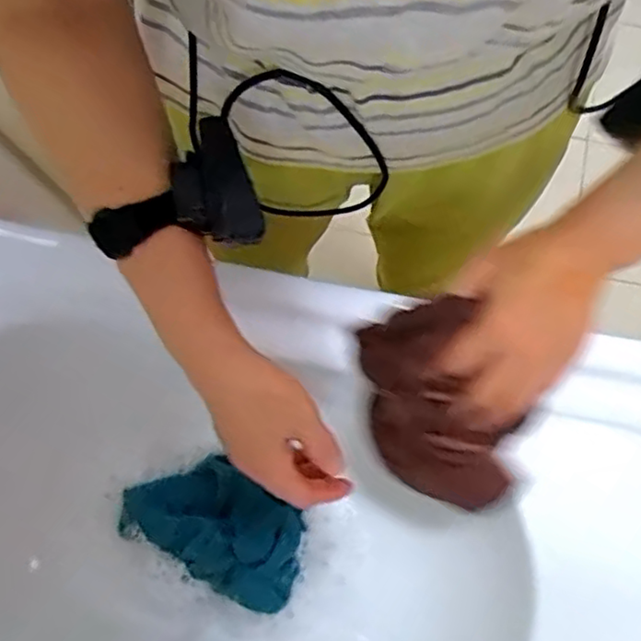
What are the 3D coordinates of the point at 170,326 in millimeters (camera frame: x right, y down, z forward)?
(-87, 3, 374)

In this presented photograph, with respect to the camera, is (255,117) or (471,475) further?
(471,475)

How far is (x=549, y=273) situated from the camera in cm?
41.8

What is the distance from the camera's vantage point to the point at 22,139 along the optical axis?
0.992 meters

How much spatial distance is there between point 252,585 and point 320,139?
0.398m

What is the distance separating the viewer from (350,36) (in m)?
0.255

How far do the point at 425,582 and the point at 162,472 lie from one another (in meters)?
0.264

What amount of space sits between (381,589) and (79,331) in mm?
354

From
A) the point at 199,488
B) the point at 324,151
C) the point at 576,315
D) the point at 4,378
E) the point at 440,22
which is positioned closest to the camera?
the point at 440,22

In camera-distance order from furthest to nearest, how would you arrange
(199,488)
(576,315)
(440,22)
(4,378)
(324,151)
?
(199,488) → (4,378) → (324,151) → (576,315) → (440,22)

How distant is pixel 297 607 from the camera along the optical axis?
22.89 inches

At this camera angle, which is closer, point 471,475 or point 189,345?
point 189,345

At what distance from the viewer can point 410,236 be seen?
0.683 metres

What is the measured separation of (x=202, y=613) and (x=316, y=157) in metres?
0.422

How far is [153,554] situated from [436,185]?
1.409 ft

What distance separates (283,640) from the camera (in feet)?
1.851

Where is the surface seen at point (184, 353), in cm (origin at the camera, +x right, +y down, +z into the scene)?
(-8.0, 1.9, 37.5)

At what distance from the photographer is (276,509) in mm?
591

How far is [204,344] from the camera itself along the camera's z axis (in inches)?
14.61

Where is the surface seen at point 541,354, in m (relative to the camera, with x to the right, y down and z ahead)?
(0.148, 0.023, 0.431)

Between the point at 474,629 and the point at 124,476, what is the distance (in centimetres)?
33.8

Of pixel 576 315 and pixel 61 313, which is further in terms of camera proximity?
pixel 61 313

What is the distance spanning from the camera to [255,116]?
1.411ft
